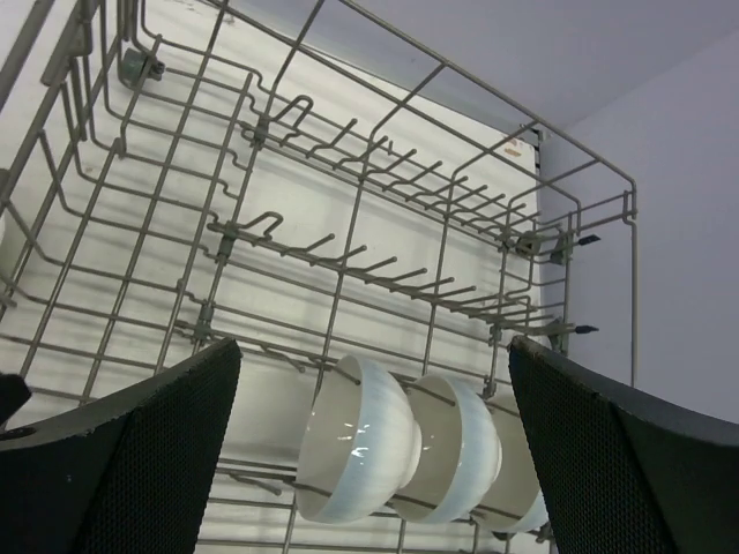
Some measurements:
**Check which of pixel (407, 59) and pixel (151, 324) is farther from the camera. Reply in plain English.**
Farther: pixel (407, 59)

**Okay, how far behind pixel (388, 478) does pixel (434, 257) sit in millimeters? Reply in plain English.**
Just about 213 mm.

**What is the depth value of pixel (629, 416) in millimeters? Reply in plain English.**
Around 82 mm.

